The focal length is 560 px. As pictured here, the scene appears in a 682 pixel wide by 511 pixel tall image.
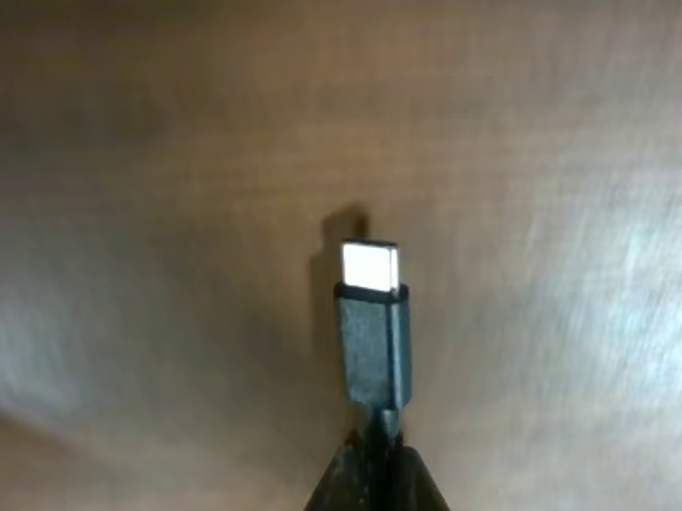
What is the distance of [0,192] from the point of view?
7.5 cm

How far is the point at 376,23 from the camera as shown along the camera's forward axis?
66 millimetres

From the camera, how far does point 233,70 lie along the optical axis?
69mm

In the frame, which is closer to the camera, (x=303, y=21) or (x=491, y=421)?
(x=303, y=21)

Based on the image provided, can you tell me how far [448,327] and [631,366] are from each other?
0.110 ft

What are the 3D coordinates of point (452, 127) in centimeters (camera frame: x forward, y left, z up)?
(7.2, -1.5, 1.7)

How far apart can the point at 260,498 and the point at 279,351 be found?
0.032 meters

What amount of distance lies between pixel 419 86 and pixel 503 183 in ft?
0.058

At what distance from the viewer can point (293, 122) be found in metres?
0.071

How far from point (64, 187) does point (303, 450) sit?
5.5cm

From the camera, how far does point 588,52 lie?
68 mm

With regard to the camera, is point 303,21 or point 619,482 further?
point 619,482

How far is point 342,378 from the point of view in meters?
0.086

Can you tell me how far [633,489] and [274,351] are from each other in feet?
0.249

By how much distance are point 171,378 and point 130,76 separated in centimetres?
4.5

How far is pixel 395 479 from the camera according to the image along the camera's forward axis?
0.078 m

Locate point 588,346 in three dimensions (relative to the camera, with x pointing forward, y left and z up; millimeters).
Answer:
(88, -41, -15)

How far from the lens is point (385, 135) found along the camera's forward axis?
72 millimetres

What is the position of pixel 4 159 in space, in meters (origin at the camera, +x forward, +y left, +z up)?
(0.073, 0.042, 0.012)

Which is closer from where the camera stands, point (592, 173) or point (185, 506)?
point (592, 173)

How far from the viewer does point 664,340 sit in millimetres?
87
